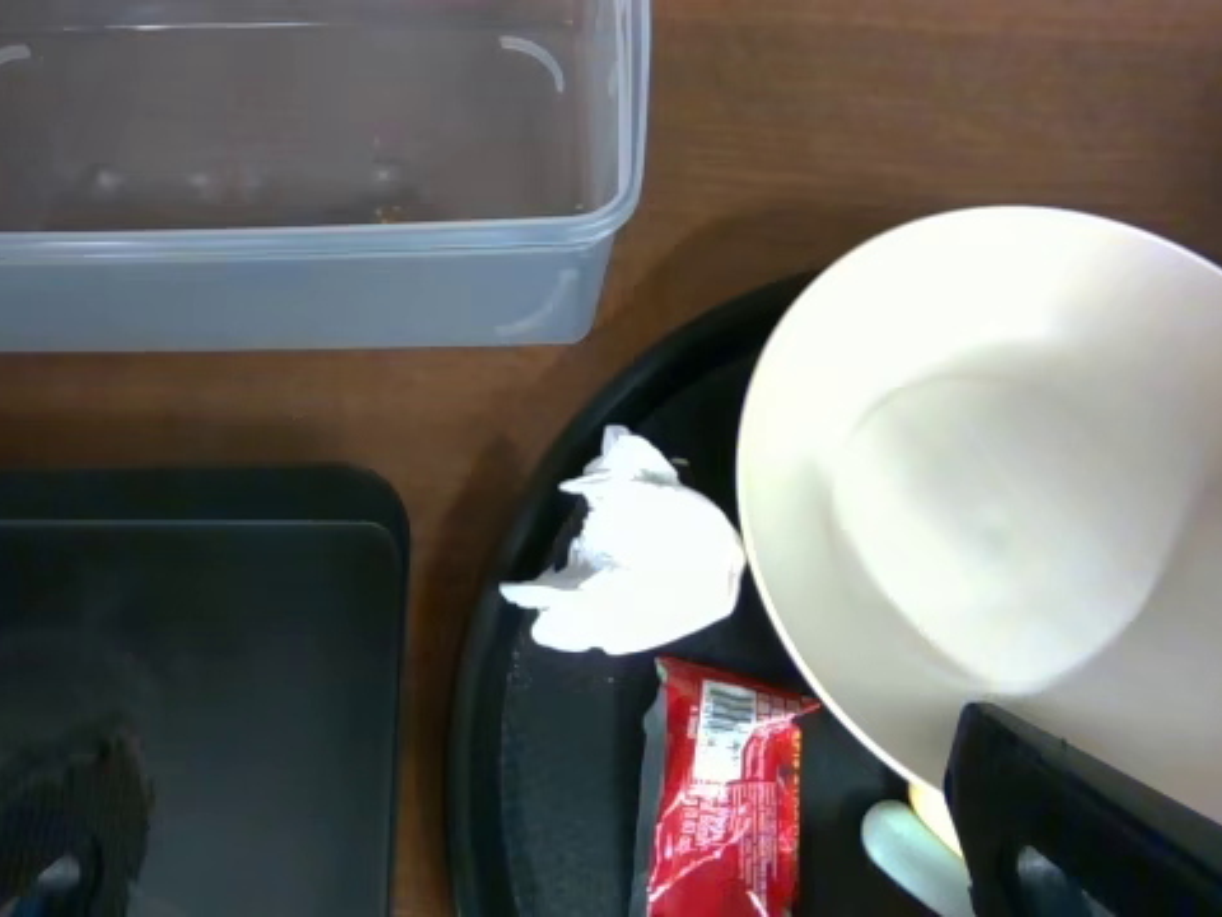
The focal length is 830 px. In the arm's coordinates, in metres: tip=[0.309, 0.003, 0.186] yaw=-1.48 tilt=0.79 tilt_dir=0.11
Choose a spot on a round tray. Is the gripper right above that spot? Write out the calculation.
Round tray: at (548, 704)
Spot straight below the gripper: (562, 753)
Error right in the image ≈ -0.005 m
Error up in the image ≈ 0.015 m
Image right, in the arm's axes = (cos(yaw), sin(yaw)) = (cos(-1.48), sin(-1.48)) = (0.091, -0.996)
Image up, in the arm's axes = (-sin(yaw), cos(yaw)) = (0.996, 0.091)
Move = error right * image right + error up * image up = -0.005 * (0.091, -0.996) + 0.015 * (0.996, 0.091) = (0.014, 0.006) m
Goal = tip + move = (0.309, 0.003) + (0.014, 0.006) = (0.323, 0.009) m
Length of the move = sqrt(0.014^2 + 0.006^2) = 0.015 m
Lined up (within 0.02 m)? 0.015 < 0.02, so yes
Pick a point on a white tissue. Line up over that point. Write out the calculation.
White tissue: at (645, 584)
Spot straight below the gripper: (562, 753)
Error right in the image ≈ 0.026 m
Error up in the image ≈ 0.050 m
Image right, in the arm's axes = (cos(yaw), sin(yaw)) = (cos(-1.48), sin(-1.48)) = (0.091, -0.996)
Image up, in the arm's axes = (-sin(yaw), cos(yaw)) = (0.996, 0.091)
Move = error right * image right + error up * image up = 0.026 * (0.091, -0.996) + 0.050 * (0.996, 0.091) = (0.052, -0.021) m
Goal = tip + move = (0.309, 0.003) + (0.052, -0.021) = (0.361, -0.018) m
Length of the move = sqrt(0.052^2 + (-0.021)^2) = 0.056 m
Lined up to begin with (within 0.02 m)? 0.056 >= 0.02, so no
